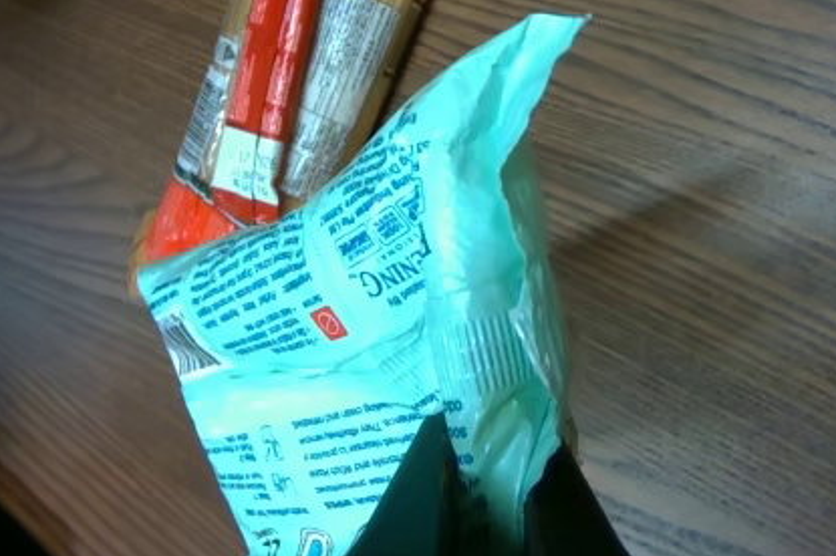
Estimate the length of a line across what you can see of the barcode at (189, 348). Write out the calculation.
True size ≈ 1.1 cm
Edge pixels: (175, 314), (199, 369)
Size in the image = sqrt((199 - 175)^2 + (369 - 314)^2) = 60 px
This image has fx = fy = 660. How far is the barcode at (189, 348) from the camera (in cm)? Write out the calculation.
Distance = focal length * true size / size in the image = 660 * 1.1 / 60 = 12.1 cm
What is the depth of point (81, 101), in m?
0.357
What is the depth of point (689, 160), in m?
0.216
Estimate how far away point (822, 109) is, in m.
0.200
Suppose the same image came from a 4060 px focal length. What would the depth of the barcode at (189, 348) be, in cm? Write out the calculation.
Distance = focal length * true size / size in the image = 4060 * 1.1 / 60 = 74.4 cm
